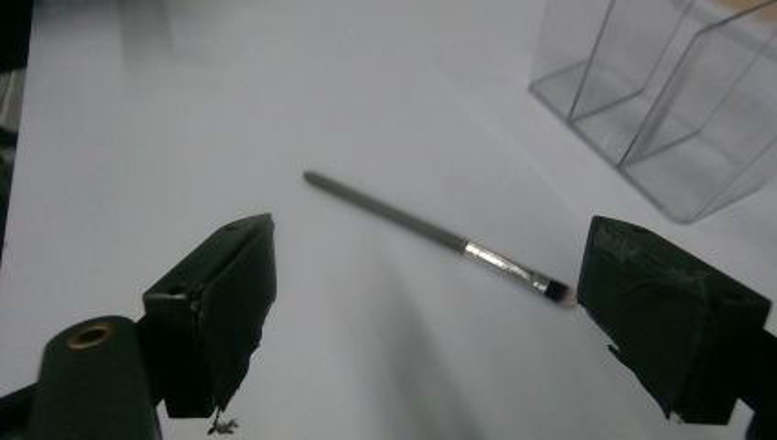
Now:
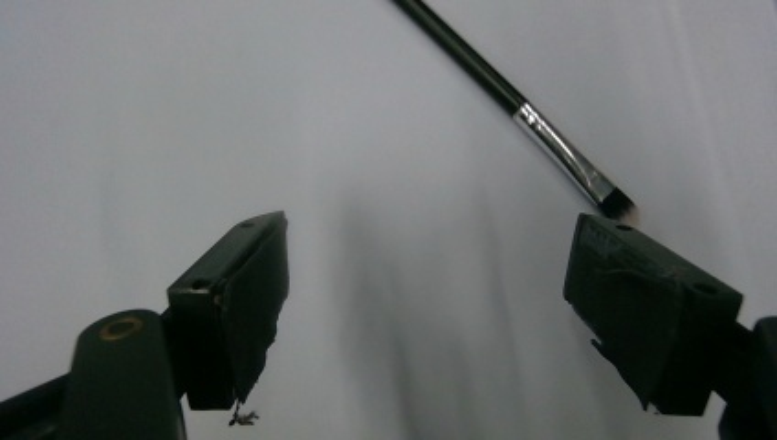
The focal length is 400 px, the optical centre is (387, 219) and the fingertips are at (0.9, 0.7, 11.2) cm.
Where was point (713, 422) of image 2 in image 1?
[739, 431]
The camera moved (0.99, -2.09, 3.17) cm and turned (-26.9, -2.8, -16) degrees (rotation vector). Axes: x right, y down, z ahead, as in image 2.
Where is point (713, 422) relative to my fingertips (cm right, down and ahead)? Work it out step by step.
Same point in image 1: (739, 431)
Lens distortion: small
Without the rotation = (739, 431) rotated by (26.9, 2.8, 16) degrees = (673, 309)
Disparity in y = 309 − 422 = -113 px
Pixels from centre = 309 − 219 = 90 px
Depth = (focal length × move down − pixels from centre × move ahead) / disparity = (400 × (-2.09) − 90 × 3.17) / (-113) = (-836 − 285.3) / (-113) = -1121.3 / (-113) = 9.9 cm
Right of the camera = (x − centre x) × depth / focal length = (713 − 387) × 9.9 / 400 = 8.1 cm
Down from the camera = (y − centre y) × depth / focal length = (422 − 219) × 9.9 / 400 = 5.0 cm
Offset = (right, down, depth) − fingertips = (8.1, 5.0, 9.9) − (0.9, 0.7, 11.2) = (7.2, 4.3, -1.3) cm
Between the fingers? no
